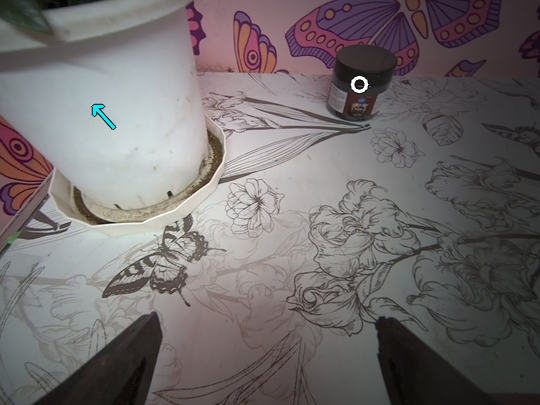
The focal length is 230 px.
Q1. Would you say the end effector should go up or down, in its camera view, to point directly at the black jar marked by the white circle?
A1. up

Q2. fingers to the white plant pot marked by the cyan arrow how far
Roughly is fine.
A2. roughly 15 cm

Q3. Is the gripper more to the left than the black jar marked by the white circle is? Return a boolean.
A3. true

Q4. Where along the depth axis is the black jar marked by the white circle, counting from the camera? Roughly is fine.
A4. roughly 26 cm

